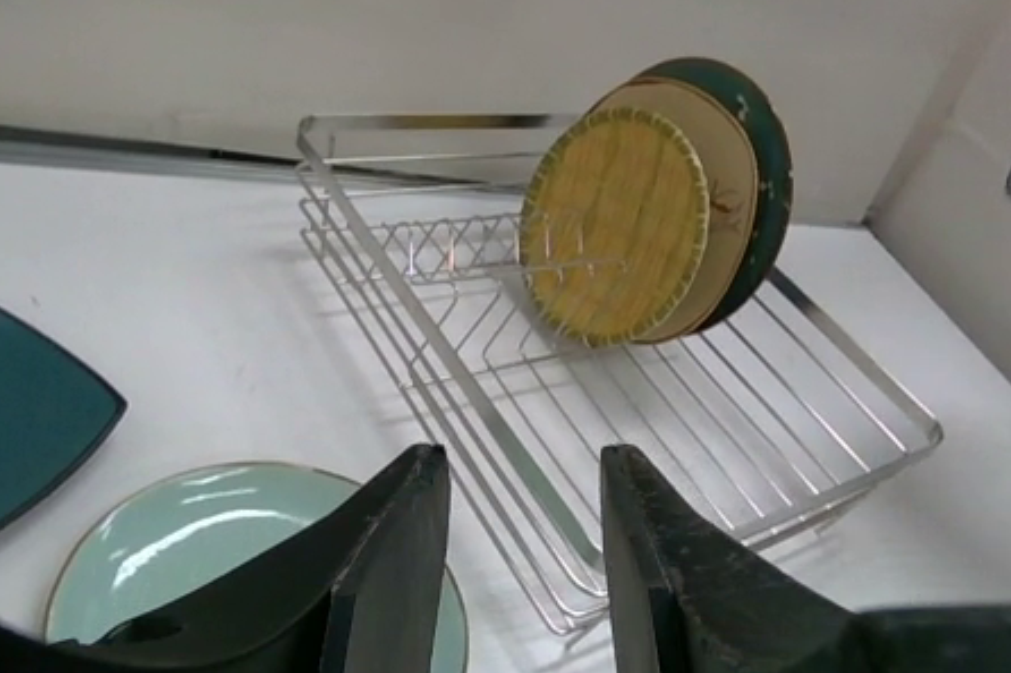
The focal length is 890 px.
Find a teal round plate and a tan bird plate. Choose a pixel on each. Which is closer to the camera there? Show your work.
Teal round plate: at (202, 520), depth ≈ 47.6 cm
Tan bird plate: at (617, 207), depth ≈ 66.1 cm
Comparison: 47.6 < 66.1
Closer: teal round plate
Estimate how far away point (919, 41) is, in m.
0.947
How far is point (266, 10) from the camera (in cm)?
67.7
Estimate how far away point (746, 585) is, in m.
0.085
